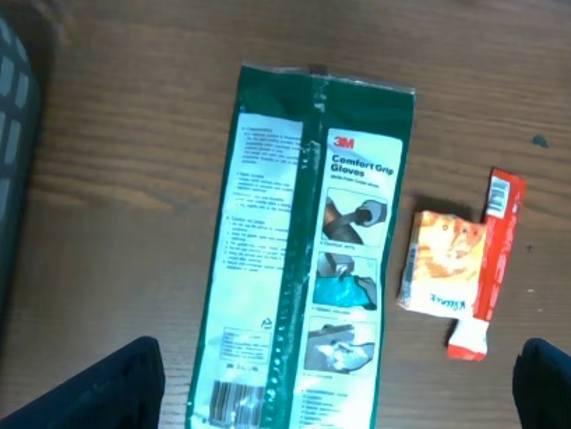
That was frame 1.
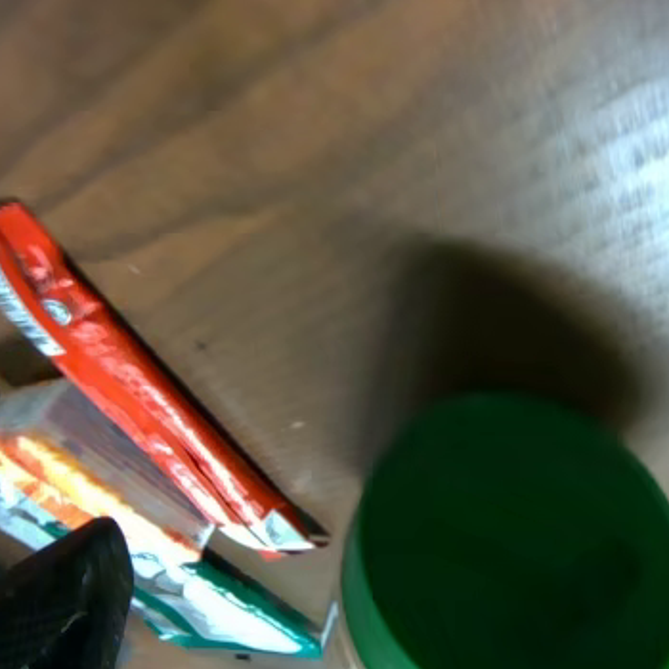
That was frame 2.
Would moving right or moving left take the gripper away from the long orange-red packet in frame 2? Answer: right
